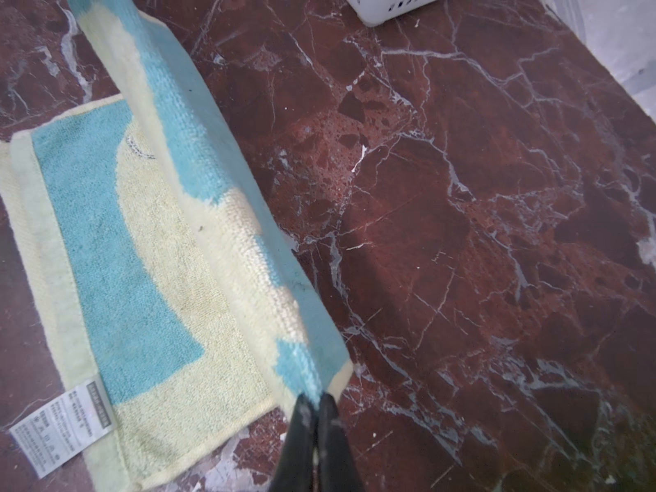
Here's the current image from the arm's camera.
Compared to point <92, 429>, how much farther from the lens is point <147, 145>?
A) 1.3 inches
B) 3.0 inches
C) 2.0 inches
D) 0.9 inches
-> C
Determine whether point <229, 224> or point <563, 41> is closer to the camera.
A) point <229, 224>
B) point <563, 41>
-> A
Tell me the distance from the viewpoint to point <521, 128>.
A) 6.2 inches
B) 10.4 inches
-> B
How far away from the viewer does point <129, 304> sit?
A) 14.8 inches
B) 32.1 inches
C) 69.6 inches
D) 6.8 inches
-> D
